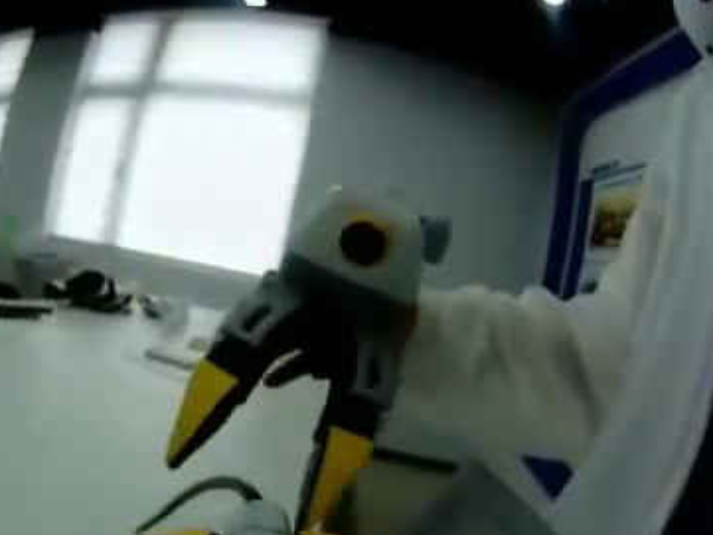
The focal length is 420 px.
Can you see whether the spot at pixel (206, 212) or the spot at pixel (589, 346) is farther from the camera?
a. the spot at pixel (206, 212) b. the spot at pixel (589, 346)
a
How far away from the viewer does the spot at pixel (415, 147) sit?
a. 116 cm b. 247 cm c. 526 cm d. 54 cm
b
For this image, determine the depth of the spot at pixel (559, 356).
a. 34 cm b. 65 cm c. 125 cm
a
What is the depth value of the spot at pixel (174, 273)?
a. 421 cm b. 240 cm c. 136 cm
b
How far is the spot at pixel (220, 301) from where the picture was taken?
a. 55 cm b. 115 cm c. 243 cm
c
Along the viewing direction, how far away is the spot at pixel (301, 257)?
a. 12 cm b. 44 cm c. 6 cm d. 23 cm
d
